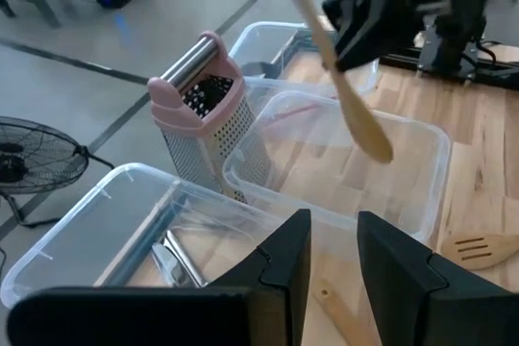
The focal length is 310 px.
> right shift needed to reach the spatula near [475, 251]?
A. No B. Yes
B. Yes
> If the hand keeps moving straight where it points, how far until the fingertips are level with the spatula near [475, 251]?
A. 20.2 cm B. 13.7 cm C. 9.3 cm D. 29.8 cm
D. 29.8 cm
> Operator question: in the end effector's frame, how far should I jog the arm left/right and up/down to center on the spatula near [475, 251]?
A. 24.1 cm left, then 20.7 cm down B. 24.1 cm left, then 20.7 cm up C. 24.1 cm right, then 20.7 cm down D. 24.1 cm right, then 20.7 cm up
C. 24.1 cm right, then 20.7 cm down
